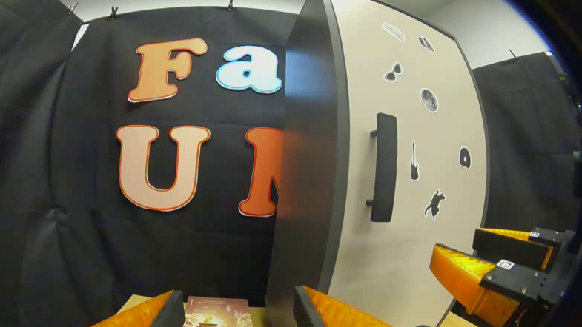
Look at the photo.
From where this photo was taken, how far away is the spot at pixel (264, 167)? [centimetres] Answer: 71.2 cm from the camera.
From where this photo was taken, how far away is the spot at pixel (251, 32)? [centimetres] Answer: 79.9 cm from the camera.
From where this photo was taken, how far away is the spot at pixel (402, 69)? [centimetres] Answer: 31.6 cm from the camera.
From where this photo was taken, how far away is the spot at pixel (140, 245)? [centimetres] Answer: 63.3 cm from the camera.
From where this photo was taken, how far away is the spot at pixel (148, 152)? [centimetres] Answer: 65.7 cm from the camera.
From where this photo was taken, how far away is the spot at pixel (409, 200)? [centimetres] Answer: 30.5 cm from the camera.
